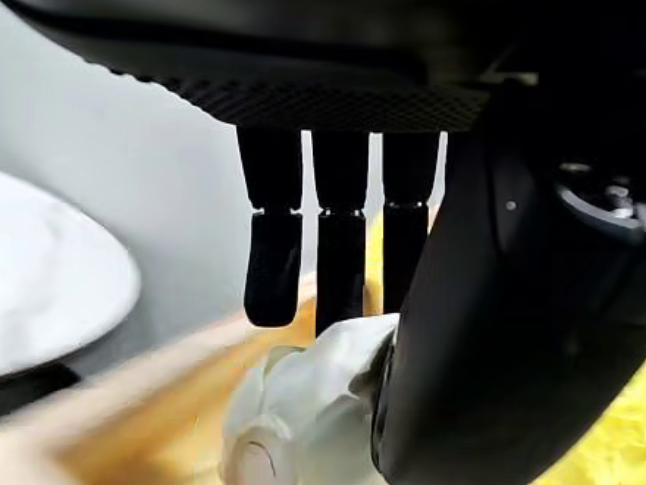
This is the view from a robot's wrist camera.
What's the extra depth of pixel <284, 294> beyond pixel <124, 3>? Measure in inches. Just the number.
3.6

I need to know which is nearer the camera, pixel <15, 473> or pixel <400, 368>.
pixel <400, 368>

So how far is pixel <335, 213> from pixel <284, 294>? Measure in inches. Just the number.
1.2

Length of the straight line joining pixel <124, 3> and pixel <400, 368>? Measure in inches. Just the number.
2.3

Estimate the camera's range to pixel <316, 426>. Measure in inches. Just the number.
3.9

